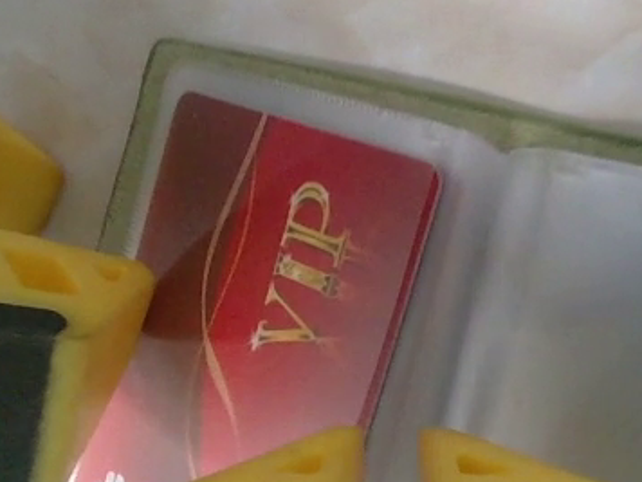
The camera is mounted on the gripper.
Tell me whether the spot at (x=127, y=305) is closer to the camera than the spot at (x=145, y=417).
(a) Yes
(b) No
a
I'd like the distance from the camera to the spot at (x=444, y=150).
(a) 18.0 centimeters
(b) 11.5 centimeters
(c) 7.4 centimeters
b
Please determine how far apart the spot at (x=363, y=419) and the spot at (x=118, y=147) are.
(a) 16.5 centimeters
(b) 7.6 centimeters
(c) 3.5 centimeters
b
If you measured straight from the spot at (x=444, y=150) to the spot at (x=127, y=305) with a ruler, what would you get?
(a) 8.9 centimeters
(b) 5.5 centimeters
b
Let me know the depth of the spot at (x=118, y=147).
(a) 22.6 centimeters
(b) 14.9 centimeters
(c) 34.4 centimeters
b
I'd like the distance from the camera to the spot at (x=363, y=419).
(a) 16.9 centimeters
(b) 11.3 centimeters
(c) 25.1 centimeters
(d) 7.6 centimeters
b
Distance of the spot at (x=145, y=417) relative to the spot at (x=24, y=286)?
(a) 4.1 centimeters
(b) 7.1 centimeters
a
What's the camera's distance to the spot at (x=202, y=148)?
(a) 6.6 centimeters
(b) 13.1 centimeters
b
